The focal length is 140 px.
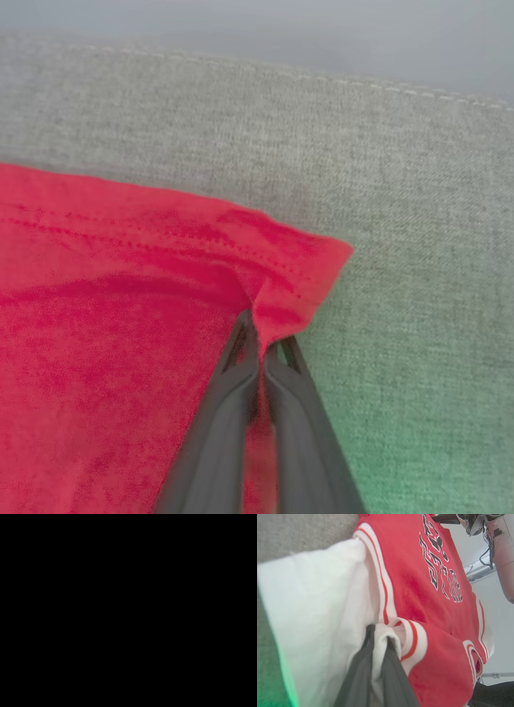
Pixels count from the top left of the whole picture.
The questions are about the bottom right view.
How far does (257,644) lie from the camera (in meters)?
0.048

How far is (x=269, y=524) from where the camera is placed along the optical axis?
0.176 ft

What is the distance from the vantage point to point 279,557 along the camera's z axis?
0.056 metres

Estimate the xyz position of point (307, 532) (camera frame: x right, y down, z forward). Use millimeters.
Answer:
(-41, -42, 67)

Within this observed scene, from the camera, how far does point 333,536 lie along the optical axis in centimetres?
8.2

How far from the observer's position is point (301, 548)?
0.211ft

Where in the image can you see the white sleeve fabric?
(316,607)

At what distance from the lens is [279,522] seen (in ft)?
0.186

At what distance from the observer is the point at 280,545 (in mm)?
56

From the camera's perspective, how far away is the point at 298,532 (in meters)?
0.063
